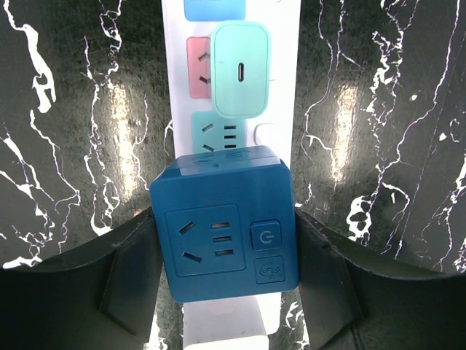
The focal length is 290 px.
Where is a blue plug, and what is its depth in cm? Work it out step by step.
Location: (223, 203)
Opposite edges: (158, 232), (293, 215)
Apparent size = √((293 − 158)² + (232 − 215)²) = 136 px
Physical size ≈ 5.7 cm
Depth = focal length × physical size ÷ apparent size = 290 × 5.7 ÷ 136 = 12.2 cm
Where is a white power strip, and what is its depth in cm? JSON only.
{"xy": [271, 129], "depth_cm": 18.6}
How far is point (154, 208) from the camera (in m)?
0.117
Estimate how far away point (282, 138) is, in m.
0.190
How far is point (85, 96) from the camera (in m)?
0.190
